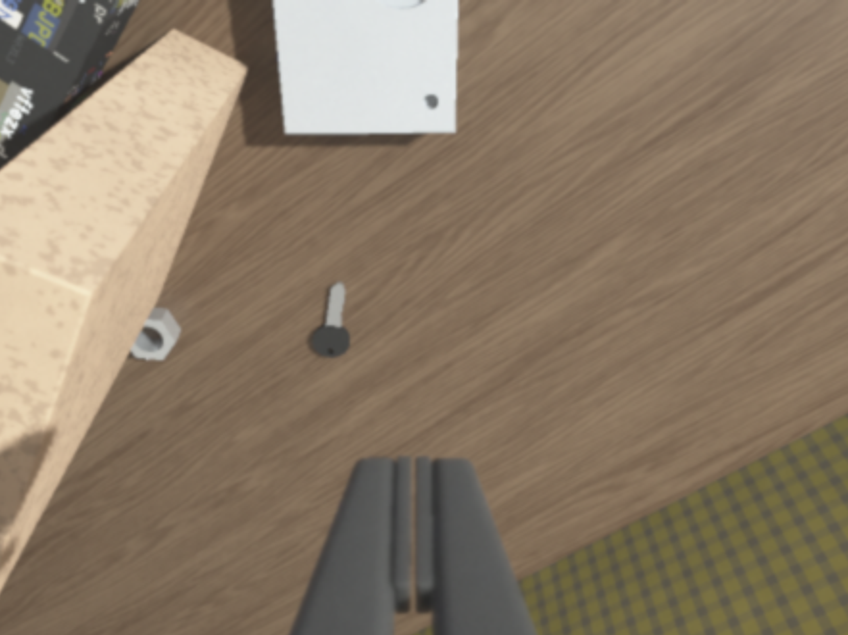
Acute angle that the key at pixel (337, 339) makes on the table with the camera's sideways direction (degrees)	88
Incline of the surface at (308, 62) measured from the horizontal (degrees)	0
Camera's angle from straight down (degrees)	30
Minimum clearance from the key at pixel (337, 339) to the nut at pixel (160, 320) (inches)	2.9
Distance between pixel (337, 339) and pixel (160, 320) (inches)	3.8
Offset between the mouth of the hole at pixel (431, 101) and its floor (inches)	0.2
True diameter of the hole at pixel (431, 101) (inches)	0.3
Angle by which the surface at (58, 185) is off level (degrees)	90
